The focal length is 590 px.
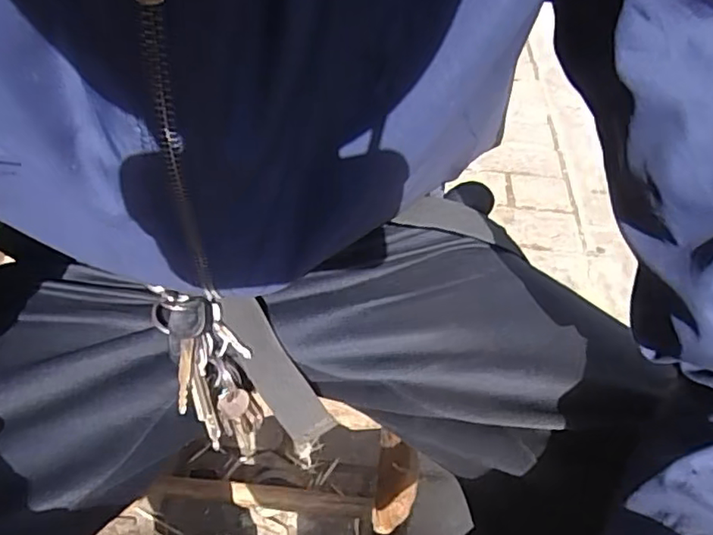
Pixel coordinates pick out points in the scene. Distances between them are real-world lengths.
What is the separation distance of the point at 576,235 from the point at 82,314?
105.6cm

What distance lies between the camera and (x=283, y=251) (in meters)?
0.27

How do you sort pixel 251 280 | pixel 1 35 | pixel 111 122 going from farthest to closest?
pixel 251 280, pixel 111 122, pixel 1 35

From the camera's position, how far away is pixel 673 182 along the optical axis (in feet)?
0.62

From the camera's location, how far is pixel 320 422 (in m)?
0.43

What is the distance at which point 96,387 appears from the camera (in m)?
0.37

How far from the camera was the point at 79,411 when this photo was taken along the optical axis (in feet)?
1.17

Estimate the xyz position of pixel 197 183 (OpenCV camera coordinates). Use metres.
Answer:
(-0.055, -0.029, 0.202)

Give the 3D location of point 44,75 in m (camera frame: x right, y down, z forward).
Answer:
(-0.096, -0.059, 0.181)

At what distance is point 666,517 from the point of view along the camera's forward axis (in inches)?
8.26

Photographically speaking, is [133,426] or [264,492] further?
[264,492]

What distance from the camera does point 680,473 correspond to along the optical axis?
0.21 m

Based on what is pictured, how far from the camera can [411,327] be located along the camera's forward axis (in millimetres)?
388

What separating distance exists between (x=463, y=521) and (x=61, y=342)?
1.840 feet

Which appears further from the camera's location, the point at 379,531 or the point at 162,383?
the point at 379,531

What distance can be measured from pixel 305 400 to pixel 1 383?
0.616 feet

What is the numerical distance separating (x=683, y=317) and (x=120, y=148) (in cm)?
19.8

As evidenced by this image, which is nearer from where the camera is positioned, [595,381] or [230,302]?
[595,381]

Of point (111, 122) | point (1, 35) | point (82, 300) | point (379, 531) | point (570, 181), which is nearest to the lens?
point (1, 35)

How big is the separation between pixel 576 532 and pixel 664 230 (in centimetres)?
17.2

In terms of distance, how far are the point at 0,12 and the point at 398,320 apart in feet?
0.93

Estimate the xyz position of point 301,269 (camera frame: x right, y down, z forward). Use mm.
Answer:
(-27, 1, 287)

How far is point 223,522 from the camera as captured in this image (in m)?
0.74
